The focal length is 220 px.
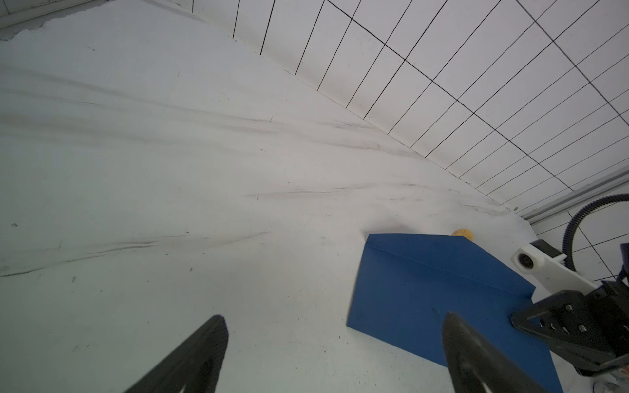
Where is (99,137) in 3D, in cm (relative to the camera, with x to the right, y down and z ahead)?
(-21.9, -5.5, 21.4)

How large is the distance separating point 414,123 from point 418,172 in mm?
112

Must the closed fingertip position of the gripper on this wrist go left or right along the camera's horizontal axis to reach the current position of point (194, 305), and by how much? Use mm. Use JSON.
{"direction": "left", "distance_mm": 109}

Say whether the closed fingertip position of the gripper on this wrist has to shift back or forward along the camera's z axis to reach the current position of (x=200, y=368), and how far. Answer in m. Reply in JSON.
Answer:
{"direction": "back", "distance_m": 0.018}

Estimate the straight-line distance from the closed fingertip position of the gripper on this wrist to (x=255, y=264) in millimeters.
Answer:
150

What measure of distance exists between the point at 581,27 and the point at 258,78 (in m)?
0.566

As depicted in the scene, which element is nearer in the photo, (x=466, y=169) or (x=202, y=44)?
(x=202, y=44)

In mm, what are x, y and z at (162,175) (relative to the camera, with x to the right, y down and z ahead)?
(-167, -22, 225)

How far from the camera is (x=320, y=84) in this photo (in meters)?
0.482

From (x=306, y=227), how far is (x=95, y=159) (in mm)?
216

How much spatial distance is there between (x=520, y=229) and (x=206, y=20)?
3.134 ft

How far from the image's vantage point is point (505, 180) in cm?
63.5

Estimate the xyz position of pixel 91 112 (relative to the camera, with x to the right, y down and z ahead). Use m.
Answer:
(-0.236, -0.081, 0.223)

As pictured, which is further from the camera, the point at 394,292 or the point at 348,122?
the point at 348,122

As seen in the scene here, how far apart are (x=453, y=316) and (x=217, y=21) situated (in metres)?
0.542

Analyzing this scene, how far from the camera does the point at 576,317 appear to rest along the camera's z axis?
9.65 inches

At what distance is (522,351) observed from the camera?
0.778 feet

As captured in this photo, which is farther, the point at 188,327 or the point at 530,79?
the point at 530,79

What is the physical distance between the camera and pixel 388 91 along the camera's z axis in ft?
1.592

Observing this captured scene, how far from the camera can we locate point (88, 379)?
0.457 feet

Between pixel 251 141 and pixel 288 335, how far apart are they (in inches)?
9.03

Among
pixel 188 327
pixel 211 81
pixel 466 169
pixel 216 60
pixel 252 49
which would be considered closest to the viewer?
pixel 188 327

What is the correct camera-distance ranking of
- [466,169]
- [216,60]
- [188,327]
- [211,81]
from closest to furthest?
[188,327] < [211,81] < [216,60] < [466,169]

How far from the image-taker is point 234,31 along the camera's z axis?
423mm

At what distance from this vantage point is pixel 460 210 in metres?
0.537

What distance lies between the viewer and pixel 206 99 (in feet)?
1.008

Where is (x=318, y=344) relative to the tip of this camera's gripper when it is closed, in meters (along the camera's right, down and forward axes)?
(-0.006, 0.086, 0.123)
